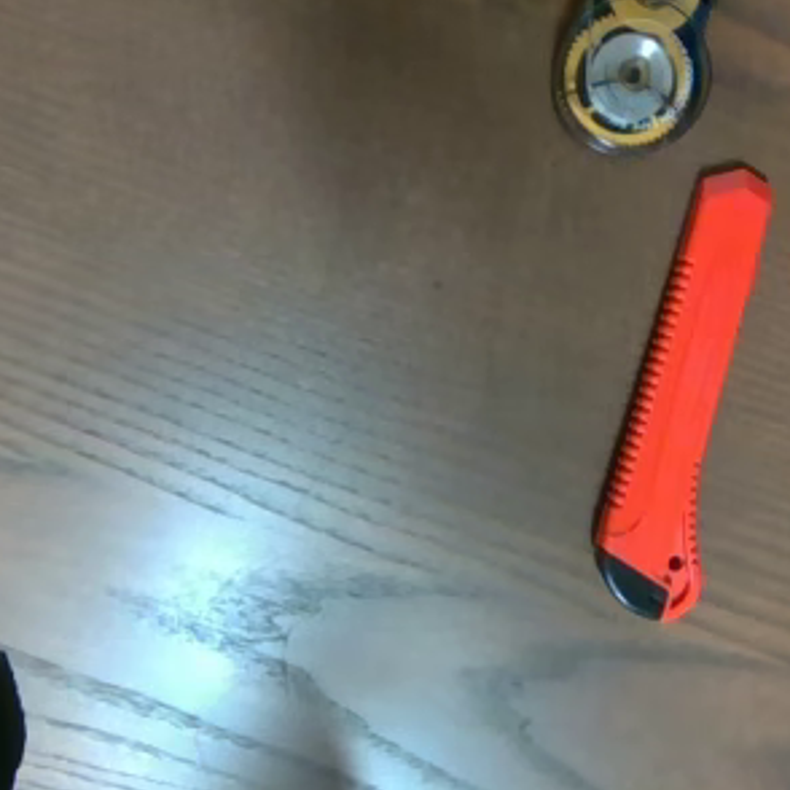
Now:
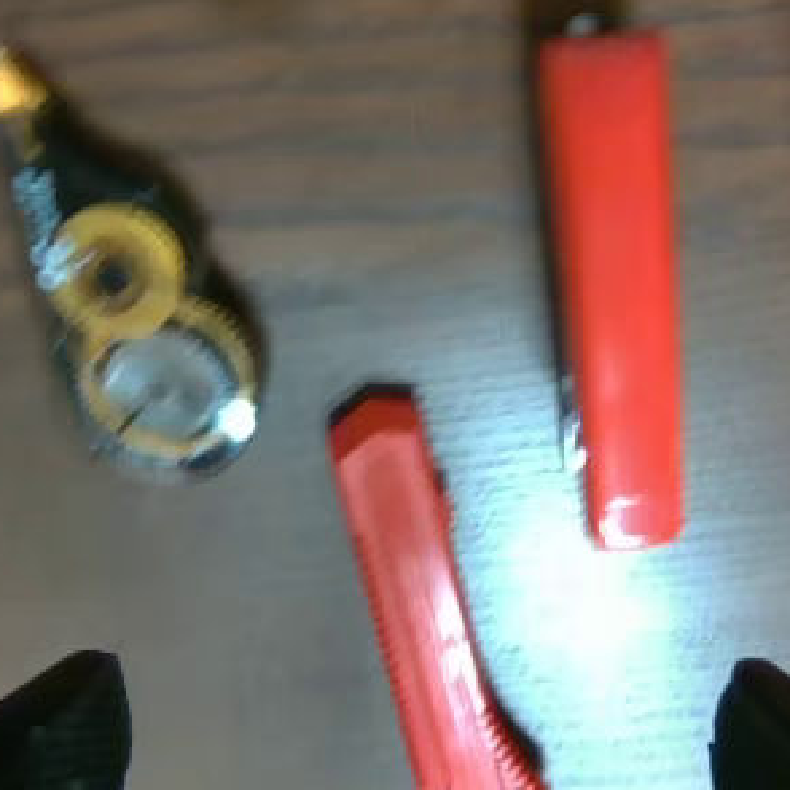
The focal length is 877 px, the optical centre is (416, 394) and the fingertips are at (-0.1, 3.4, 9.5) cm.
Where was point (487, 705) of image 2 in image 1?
[701, 461]
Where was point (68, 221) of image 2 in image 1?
out of view
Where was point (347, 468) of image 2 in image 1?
[704, 209]
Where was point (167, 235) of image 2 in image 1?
out of view
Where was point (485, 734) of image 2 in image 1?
[688, 485]
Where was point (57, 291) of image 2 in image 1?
out of view
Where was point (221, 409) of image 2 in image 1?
[645, 122]
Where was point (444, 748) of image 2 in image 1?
[656, 479]
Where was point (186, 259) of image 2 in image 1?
[699, 3]
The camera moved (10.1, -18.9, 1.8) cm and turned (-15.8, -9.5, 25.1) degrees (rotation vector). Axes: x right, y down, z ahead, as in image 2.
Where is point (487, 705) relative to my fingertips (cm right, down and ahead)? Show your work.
Same point in image 1: (701, 461)
Lens distortion: small
Without the rotation = (701, 461) rotated by (15.8, 9.5, -25.1) degrees = (829, 42)
Disparity in y = 42 - 705 = -663 px
Pixels from centre = 42 - 394 = -352 px
Depth = (focal length * move down - pixels from centre * move ahead) / disparity = (877 * (-18.9) - (-352) * 1.8) / (-663) = (-16575.3 - (-633.6)) / (-663) = -15941.7 / (-663) = 24.0 cm
Right of the camera = (x - centre x) * depth / focal length = (487 - 416) * 24.0 / 877 = 1.9 cm
Down from the camera = (y - centre y) * depth / focal length = (705 - 394) * 24.0 / 877 = 8.5 cm
From the fingertips = (right, down, depth) - fingertips = (1.9, 8.5, 24.0) - (-0.1, 3.4, 9.5) = (2.0, 5.1, 14.5) cm
Would the fingertips close on that exact spot? no
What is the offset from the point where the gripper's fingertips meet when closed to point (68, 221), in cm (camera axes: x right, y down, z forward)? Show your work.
Same point in image 1: out of view, so can't triangulate
Estimated depth: about 18.2 cm
Right of the camera = (x - centre x) * depth / focal length = (68 - 416) * 18.2 / 877 = -7.2 cm
Down from the camera = (y - centre y) * depth / focal length = (221 - 394) * 18.2 / 877 = -3.6 cm
From the fingertips = (right, down, depth) - fingertips = (-7.2, -3.6, 18.2) - (-0.1, 3.4, 9.5) = (-7.1, -7.0, 8.7) cm
Would the fingertips close on that exact spot? no
